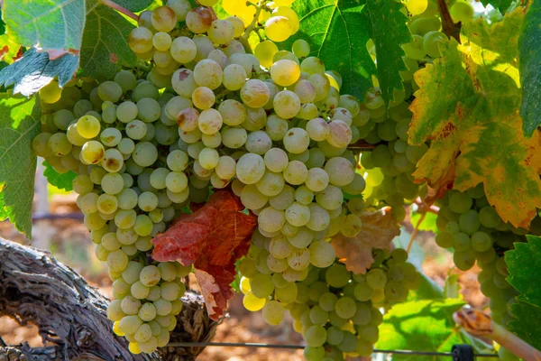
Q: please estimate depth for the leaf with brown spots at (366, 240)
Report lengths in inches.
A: 31.5 in
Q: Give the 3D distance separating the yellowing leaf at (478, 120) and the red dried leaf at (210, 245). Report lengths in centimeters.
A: 23.1 cm
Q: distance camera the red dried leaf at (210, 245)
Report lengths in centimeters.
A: 68.6 cm
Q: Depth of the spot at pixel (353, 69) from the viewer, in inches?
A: 28.9 in
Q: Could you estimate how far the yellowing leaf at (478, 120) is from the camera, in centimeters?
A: 73.9 cm
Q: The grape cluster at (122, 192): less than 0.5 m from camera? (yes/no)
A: No
